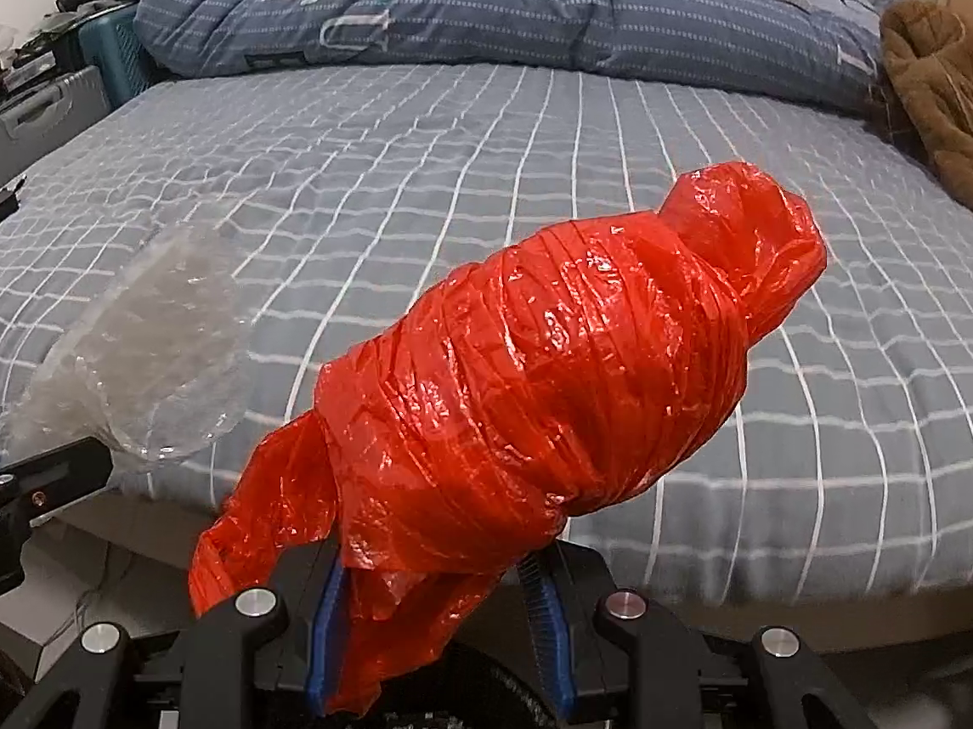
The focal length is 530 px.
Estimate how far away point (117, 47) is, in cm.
88.6
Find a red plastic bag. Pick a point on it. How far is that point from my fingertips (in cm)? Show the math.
Where the fingertips would meet: pixel (449, 521), depth ≈ 12.9 cm
Red plastic bag: pixel (557, 373), depth ≈ 7.6 cm
Ahead = object depth − fingertip depth = 7.6 − 12.9 = -5.3 cm
Right of the fingertips ≈ 1.6 cm
Down from the fingertips ≈ -3.7 cm
Distance = √(ahead² + right² + down²) = √((-5.3)² + 1.6² + (-3.7)²) = 6.7 cm
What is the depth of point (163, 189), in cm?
50.0
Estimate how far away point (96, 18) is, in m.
0.832
